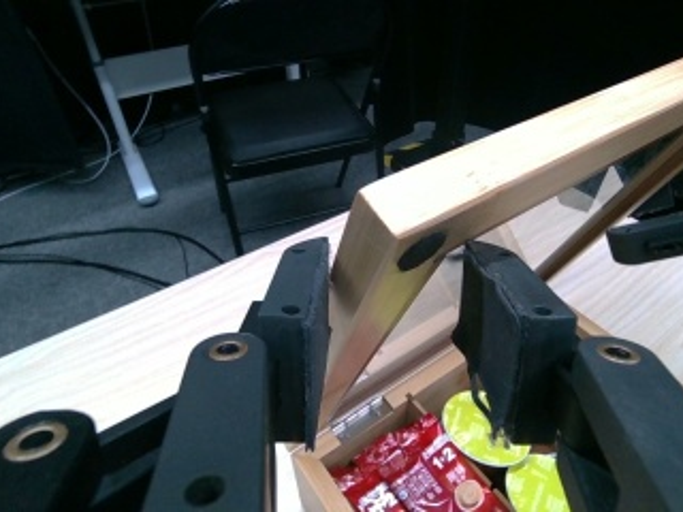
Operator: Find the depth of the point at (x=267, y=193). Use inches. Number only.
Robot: 68.5
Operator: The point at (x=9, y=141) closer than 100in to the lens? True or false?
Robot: True.
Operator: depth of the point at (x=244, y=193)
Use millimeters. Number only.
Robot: 1741
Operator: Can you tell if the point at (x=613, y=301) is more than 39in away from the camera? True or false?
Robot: False.
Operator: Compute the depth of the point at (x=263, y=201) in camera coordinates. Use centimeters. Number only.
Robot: 170.1
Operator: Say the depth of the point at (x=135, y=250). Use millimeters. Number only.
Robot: 1515
